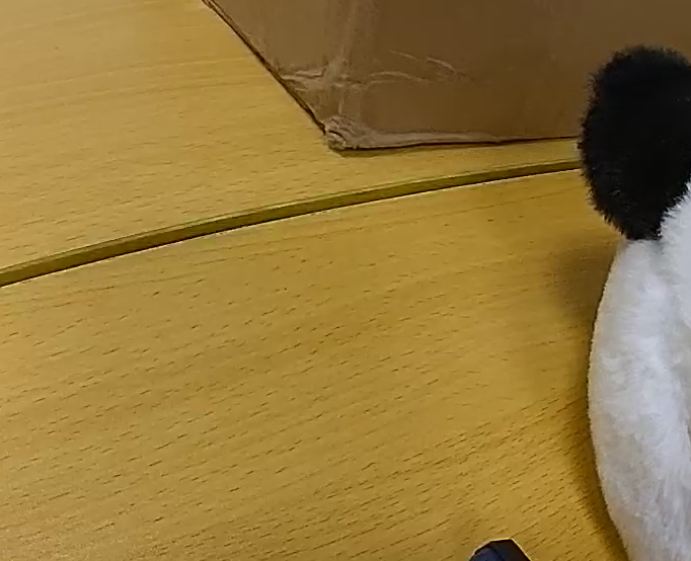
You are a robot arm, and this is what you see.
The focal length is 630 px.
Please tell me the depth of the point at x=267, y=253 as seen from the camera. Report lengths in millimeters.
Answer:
168
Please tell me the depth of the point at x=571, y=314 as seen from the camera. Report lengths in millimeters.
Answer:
175
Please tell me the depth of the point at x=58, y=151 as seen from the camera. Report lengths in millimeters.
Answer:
186
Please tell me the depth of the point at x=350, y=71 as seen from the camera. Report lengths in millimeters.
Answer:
182
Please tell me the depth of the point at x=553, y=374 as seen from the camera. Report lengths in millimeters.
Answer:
158
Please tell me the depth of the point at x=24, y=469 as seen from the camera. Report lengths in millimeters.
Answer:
113
